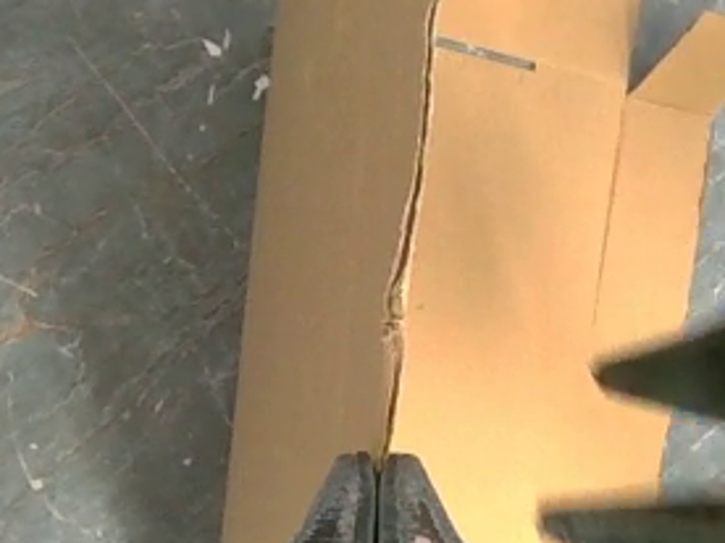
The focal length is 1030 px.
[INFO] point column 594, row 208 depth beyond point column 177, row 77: 0.123 metres.
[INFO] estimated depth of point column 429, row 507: 0.117 metres.
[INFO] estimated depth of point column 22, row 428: 0.381 metres.
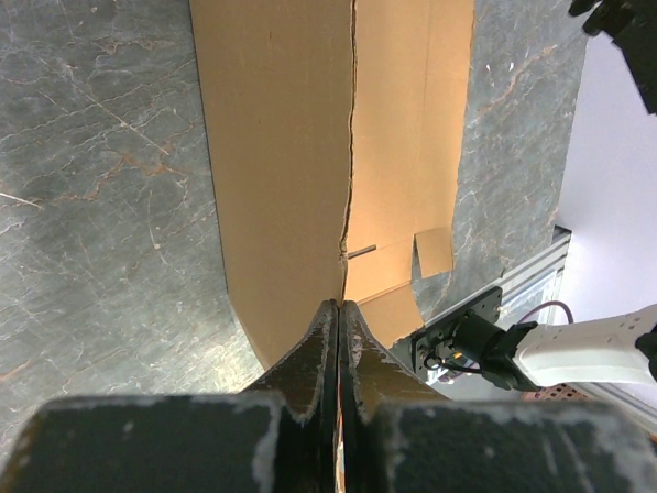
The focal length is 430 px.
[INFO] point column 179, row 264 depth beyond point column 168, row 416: 0.323 metres.
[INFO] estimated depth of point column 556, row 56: 0.573 metres.
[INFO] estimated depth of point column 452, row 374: 0.696 metres.
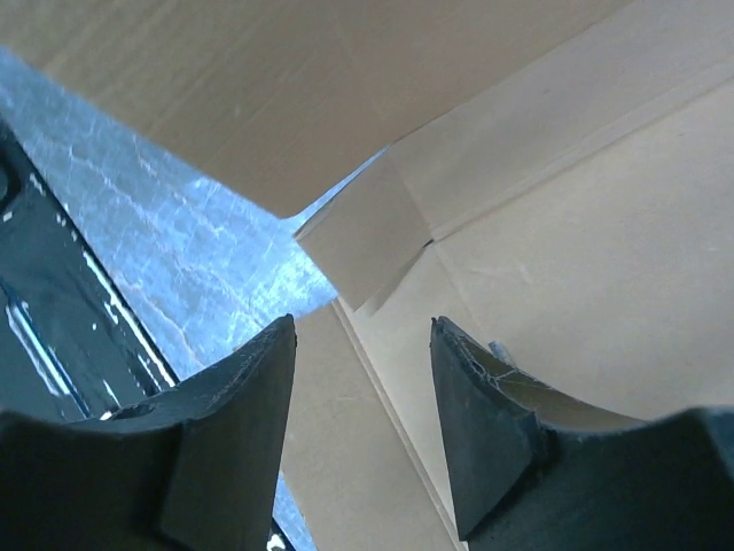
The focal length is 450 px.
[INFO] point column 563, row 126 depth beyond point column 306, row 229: 0.033 metres.
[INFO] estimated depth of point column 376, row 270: 0.222 metres.
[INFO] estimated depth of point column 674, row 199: 0.213 metres.
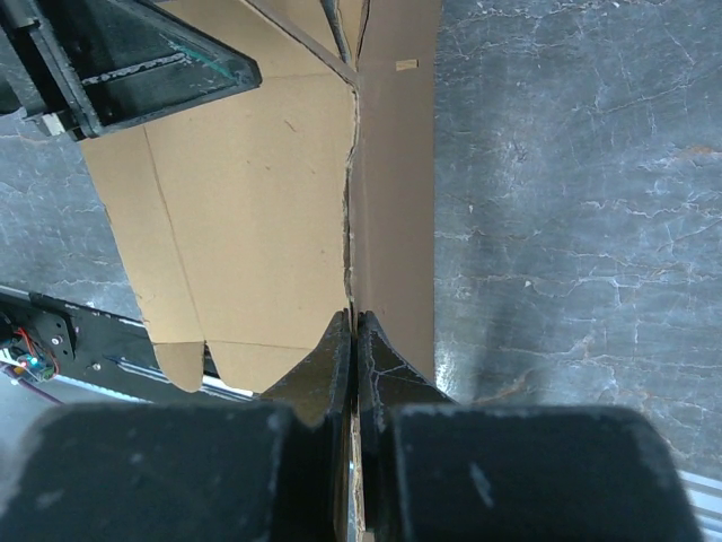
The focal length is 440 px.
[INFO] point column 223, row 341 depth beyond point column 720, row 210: 0.142 metres.
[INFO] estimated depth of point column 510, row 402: 0.420 metres.
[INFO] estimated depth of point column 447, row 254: 0.363 metres.
